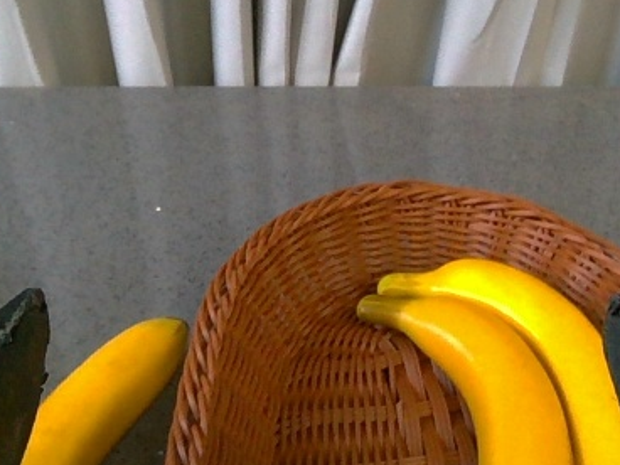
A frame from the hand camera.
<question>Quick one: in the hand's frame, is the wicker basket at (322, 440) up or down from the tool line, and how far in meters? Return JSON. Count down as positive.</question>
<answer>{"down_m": 0.210}</answer>
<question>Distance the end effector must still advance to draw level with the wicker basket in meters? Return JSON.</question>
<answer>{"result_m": 0.137}</answer>
